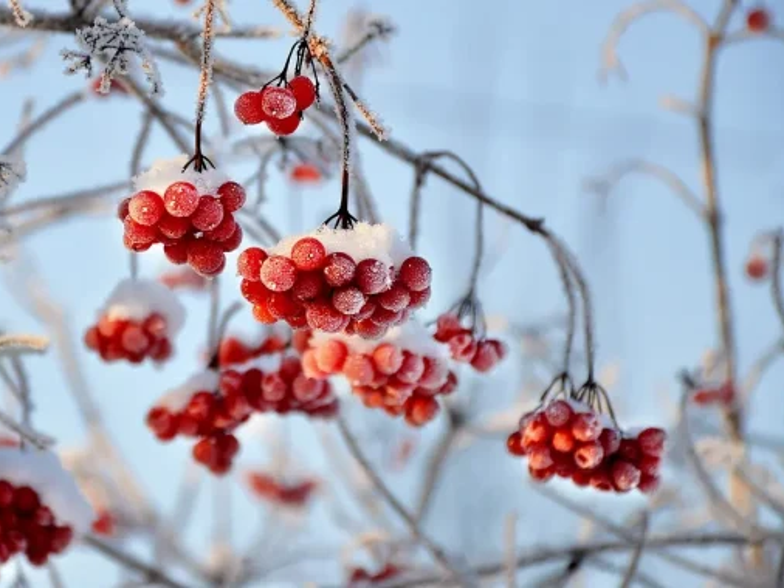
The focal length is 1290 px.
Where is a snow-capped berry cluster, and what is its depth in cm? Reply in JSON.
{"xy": [336, 280], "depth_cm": 33.5}
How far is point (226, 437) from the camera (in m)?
0.480
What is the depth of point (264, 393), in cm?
45.5
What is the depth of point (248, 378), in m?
0.465
